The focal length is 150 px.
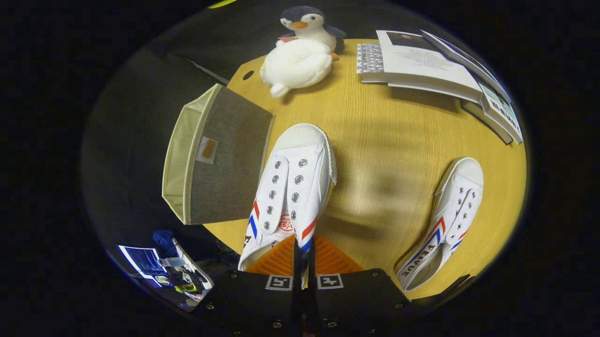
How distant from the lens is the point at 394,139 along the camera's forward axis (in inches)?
8.45

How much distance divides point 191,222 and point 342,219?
0.777 feet

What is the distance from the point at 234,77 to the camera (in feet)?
1.667

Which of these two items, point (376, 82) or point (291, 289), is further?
point (376, 82)

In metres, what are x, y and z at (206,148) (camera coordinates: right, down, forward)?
(-0.143, -0.044, 0.188)

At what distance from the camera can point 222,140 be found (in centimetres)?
21.3

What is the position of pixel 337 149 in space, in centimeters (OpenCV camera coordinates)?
(5.5, -5.0, 25.9)

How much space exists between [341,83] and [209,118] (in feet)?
0.895

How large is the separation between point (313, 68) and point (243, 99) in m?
0.146

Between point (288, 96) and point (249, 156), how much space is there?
201mm

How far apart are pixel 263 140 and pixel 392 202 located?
0.280 meters

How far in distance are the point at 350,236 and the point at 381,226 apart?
0.053 metres

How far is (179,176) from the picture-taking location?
28.3 cm

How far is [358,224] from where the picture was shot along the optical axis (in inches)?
8.74

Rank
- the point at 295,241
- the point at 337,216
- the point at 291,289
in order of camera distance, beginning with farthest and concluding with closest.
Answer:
the point at 337,216, the point at 295,241, the point at 291,289

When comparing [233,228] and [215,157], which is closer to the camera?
[215,157]

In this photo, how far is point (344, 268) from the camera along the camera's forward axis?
8.1cm

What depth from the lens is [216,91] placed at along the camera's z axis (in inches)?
7.03

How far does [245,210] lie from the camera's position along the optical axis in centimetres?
28.4

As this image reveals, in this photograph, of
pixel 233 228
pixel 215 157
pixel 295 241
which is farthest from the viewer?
pixel 233 228

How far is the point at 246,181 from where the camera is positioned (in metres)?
0.279

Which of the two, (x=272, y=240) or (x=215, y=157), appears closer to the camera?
(x=272, y=240)

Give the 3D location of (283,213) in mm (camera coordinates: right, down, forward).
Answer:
(-21, 42, 140)
